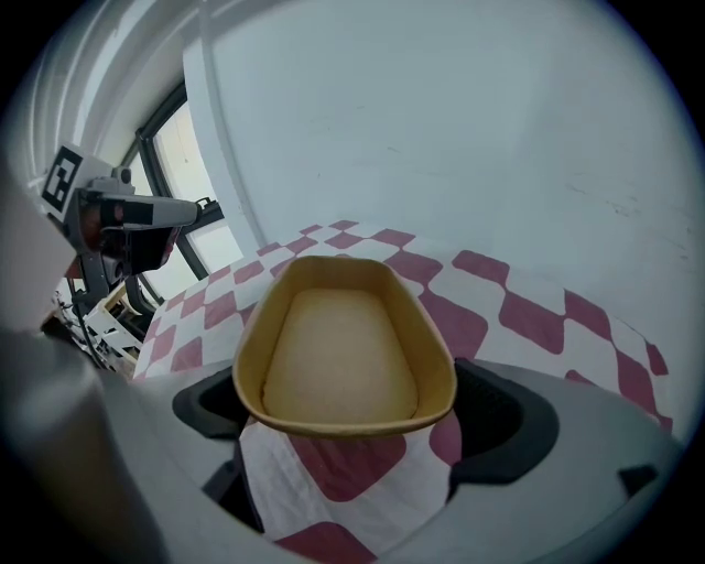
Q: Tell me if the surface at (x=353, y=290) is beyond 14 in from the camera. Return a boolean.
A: False
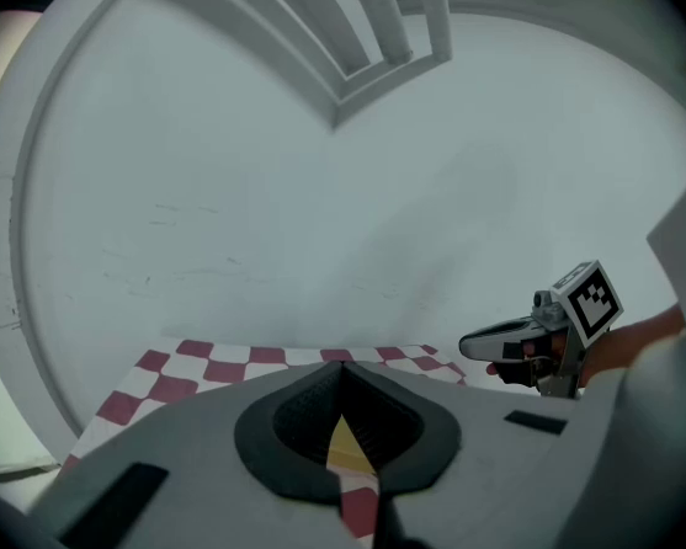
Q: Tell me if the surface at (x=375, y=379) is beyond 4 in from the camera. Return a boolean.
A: False
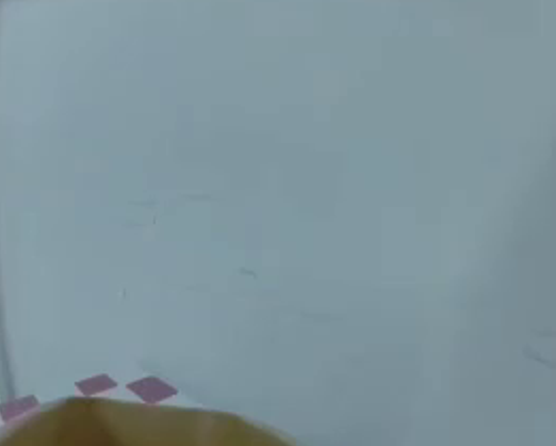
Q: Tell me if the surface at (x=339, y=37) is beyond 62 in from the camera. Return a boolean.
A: False
